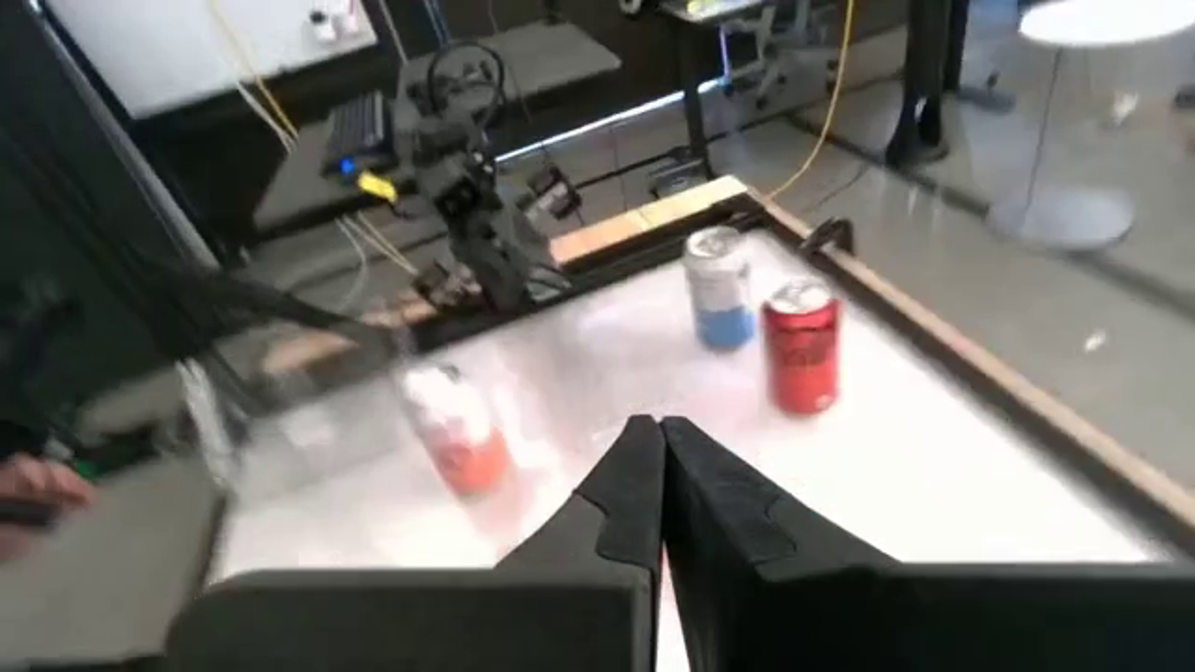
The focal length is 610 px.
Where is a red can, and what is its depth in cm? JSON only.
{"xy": [803, 308], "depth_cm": 50.0}
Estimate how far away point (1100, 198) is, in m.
2.160
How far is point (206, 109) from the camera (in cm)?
271.1
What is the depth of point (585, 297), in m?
0.813
